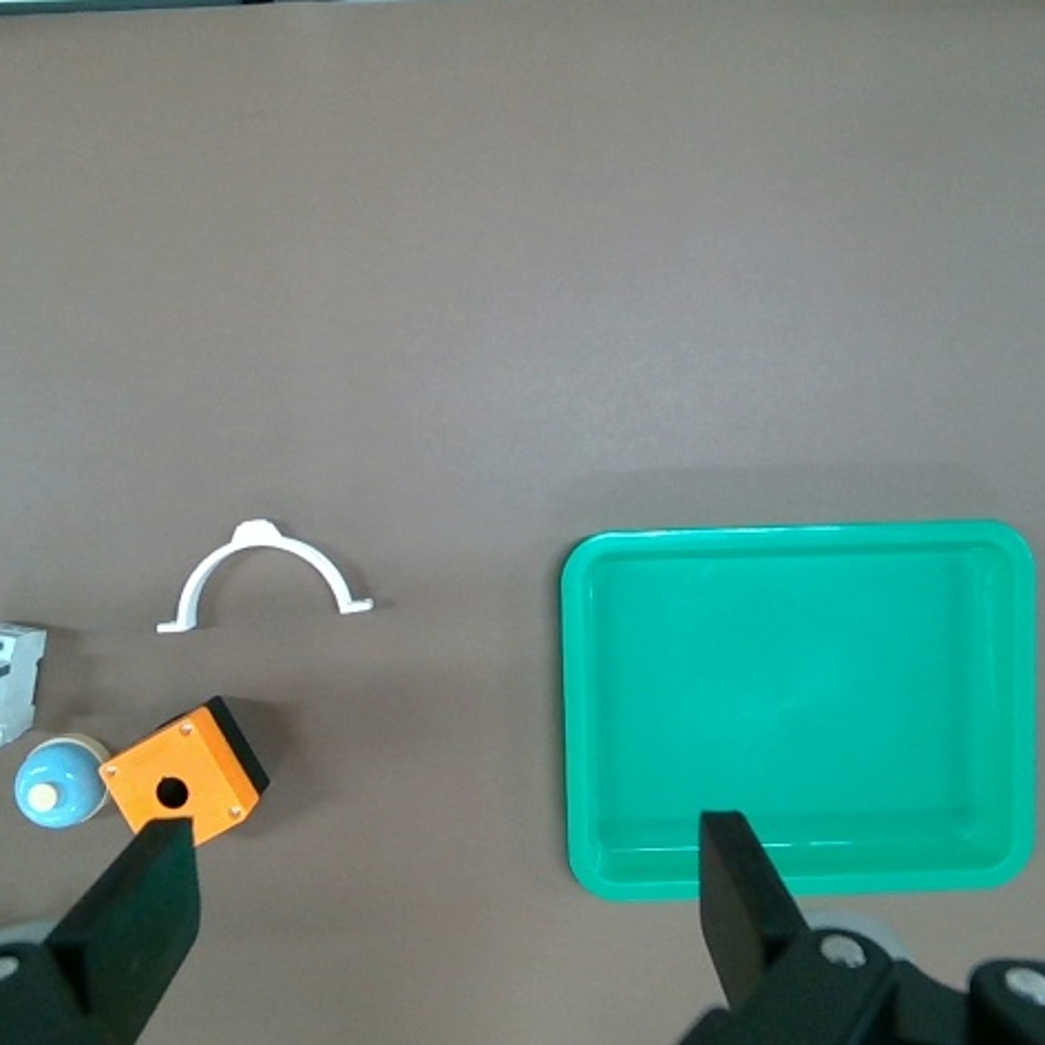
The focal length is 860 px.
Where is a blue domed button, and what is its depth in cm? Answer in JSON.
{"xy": [60, 789], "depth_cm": 58.5}
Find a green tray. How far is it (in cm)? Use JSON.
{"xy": [825, 681], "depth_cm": 61.9}
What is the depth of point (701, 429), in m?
0.61
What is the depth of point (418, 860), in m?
0.63
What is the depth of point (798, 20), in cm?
59.6
